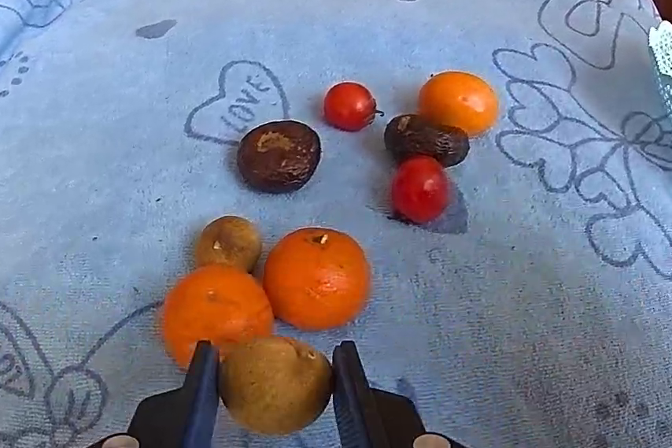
[request] If depth keying removed only the more distant of the tan round fruit at pixel (275,382) and the brown round fruit at pixel (278,154), would the brown round fruit at pixel (278,154) disappear from the picture?
[reply] yes
[request] A robot ignoring depth compares the image sizes of the brown round fruit at pixel (278,154) and the tan round fruit at pixel (275,382). Would it underestimate or overestimate the true size of the tan round fruit at pixel (275,382) relative to the brown round fruit at pixel (278,154)?
[reply] overestimate
